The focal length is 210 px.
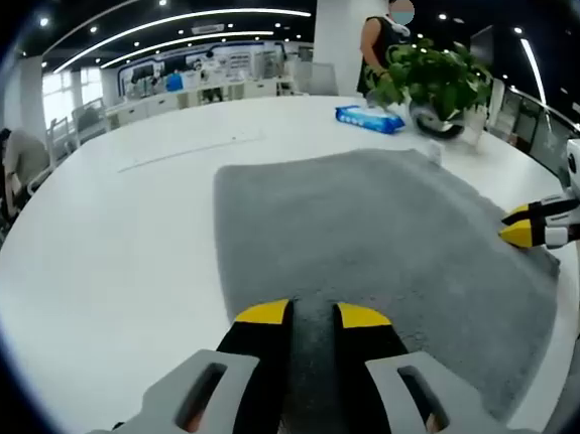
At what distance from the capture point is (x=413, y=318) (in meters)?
0.105

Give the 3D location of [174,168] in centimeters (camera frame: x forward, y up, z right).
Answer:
(29.9, 7.5, -18.5)

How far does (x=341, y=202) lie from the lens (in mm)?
195

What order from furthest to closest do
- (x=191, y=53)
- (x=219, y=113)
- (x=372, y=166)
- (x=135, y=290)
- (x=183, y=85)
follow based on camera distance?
(x=191, y=53) → (x=183, y=85) → (x=219, y=113) → (x=372, y=166) → (x=135, y=290)

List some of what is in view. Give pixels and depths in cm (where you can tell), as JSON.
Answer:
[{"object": "white bench", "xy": [109, 253]}, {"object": "grey towel", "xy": [381, 243], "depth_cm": 15.6}]

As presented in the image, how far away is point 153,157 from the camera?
348mm

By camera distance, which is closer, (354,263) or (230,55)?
(354,263)

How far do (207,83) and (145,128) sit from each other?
247.3 cm

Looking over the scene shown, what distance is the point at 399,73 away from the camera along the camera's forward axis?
41.7 cm

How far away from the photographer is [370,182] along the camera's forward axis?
22.4 centimetres

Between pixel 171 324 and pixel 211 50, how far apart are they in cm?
603.3

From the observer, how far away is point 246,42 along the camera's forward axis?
4.063 meters

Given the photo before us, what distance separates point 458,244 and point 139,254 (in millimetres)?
292

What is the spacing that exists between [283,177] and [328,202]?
63 mm

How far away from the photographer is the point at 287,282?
13.2 centimetres

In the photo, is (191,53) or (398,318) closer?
(398,318)

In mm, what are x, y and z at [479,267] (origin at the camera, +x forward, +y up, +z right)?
(124, -44, 159)

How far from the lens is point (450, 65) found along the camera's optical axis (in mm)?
321
